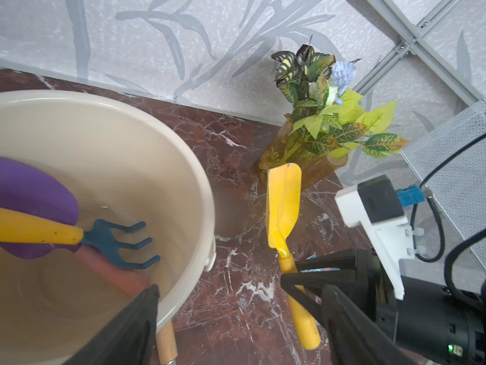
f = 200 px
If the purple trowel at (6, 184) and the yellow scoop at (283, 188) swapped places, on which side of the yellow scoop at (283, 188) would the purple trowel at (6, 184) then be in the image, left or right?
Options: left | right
right
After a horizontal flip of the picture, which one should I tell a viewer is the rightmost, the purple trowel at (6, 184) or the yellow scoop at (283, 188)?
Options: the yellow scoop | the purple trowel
the purple trowel
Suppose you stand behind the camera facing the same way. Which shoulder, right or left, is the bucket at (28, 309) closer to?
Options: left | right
left
